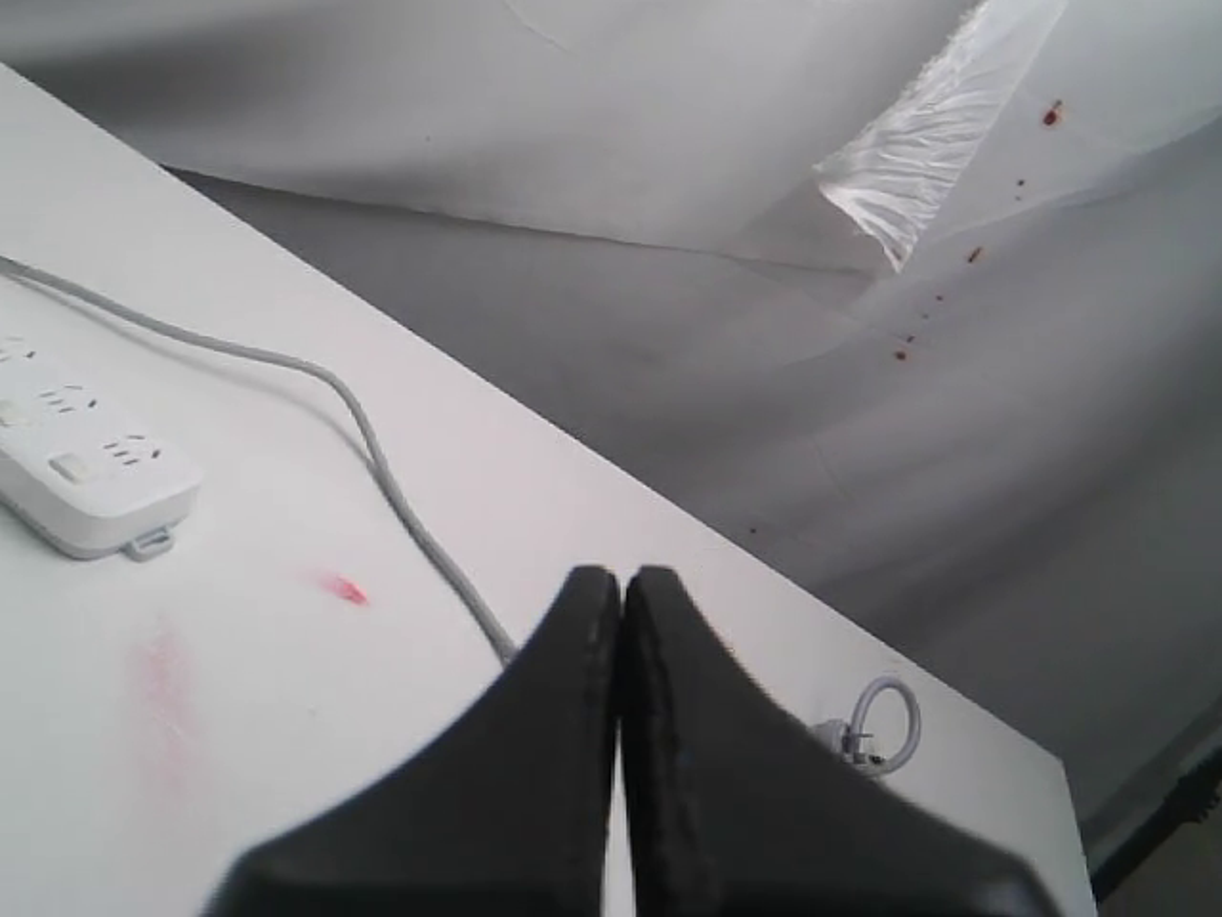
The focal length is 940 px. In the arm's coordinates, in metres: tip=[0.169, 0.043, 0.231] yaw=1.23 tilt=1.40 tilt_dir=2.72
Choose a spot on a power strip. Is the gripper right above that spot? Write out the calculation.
Power strip: pixel (79, 476)
Where the gripper would land: below the image
Error right in the image: about -0.138 m
Error up in the image: about 0.262 m
Image right, in the arm's axes = (cos(yaw), sin(yaw)) = (cos(1.23), sin(1.23)) = (0.334, 0.942)
Image up, in the arm's axes = (-sin(yaw), cos(yaw)) = (-0.942, 0.334)
Move = error right * image right + error up * image up = -0.138 * (0.334, 0.942) + 0.262 * (-0.942, 0.334) = (-0.293, -0.042) m
Goal = tip + move = (0.169, 0.043) + (-0.293, -0.042) = (-0.124, 0.001) m
Distance to move = sqrt((-0.293)^2 + (-0.042)^2) = 0.296 m
Lined up (within 0.02 m)? 0.296 >= 0.02, so no
